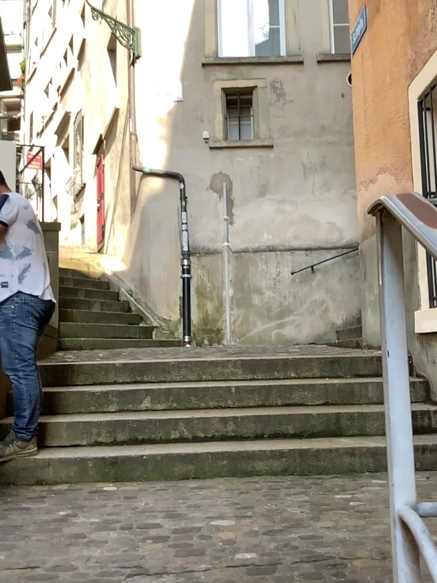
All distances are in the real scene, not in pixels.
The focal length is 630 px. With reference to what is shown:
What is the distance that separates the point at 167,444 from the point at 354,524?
151cm

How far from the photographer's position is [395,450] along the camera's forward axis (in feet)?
2.95

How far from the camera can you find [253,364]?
4.48 metres

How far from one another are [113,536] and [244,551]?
54cm

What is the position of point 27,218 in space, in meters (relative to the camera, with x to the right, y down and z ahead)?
(-1.05, -0.40, 3.53)

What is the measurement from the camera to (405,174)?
15.2ft

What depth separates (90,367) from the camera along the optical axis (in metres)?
4.40

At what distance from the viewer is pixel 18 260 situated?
351cm

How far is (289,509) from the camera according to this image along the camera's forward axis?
2.67 meters

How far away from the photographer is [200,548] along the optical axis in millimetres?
2229

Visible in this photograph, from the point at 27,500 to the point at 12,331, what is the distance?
923 mm

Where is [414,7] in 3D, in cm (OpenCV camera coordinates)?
(132, -191, 418)

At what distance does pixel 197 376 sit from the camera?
4409 mm

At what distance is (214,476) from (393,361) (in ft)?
8.40

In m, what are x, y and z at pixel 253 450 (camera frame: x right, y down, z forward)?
(0.20, 0.89, 3.58)

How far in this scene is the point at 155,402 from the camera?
162 inches
